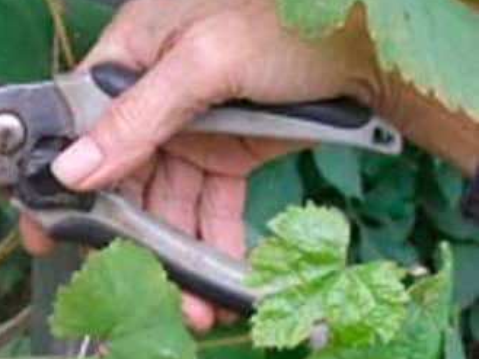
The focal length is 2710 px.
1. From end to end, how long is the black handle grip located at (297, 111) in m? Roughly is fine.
Roughly 0.11 m.
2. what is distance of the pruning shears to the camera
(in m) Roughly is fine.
Roughly 1.00 m.
